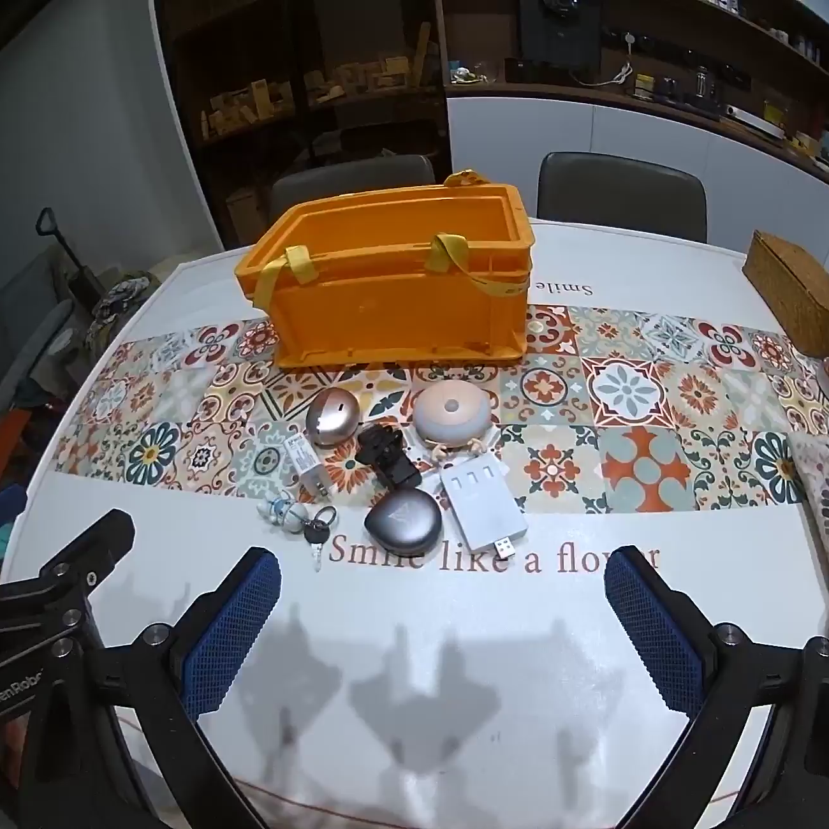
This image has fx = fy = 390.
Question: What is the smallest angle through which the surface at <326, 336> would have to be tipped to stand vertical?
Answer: 6°

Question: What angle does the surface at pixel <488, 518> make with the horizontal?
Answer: 0°

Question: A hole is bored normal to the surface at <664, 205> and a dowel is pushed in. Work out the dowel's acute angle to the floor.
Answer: 21°

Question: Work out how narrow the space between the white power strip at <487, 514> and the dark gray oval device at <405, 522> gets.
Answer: 1.3 cm

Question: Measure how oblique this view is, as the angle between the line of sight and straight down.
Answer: 40°

